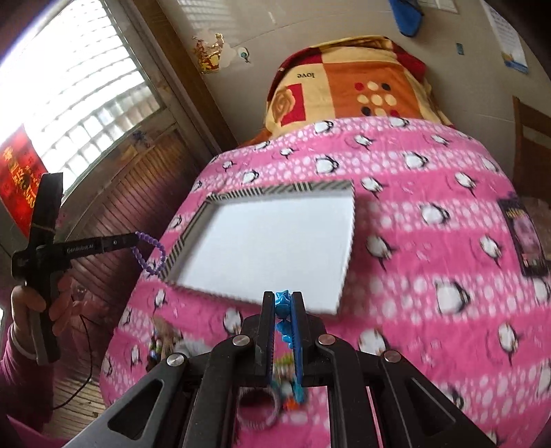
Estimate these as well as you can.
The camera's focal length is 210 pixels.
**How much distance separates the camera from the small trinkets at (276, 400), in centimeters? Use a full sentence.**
The distance from the camera to the small trinkets at (276, 400) is 19.0 cm.

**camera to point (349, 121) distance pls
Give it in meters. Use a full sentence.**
Relative to the camera, point (349, 121) sits at a depth of 0.438 m.

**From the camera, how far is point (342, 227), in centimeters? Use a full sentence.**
Point (342, 227) lies at roughly 31.8 cm from the camera.

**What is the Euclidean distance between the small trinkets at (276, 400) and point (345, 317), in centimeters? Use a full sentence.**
The Euclidean distance from the small trinkets at (276, 400) to point (345, 317) measures 12.8 cm.

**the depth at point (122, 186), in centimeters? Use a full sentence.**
The distance between the lens and point (122, 186) is 49.7 cm.

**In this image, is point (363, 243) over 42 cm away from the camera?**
no

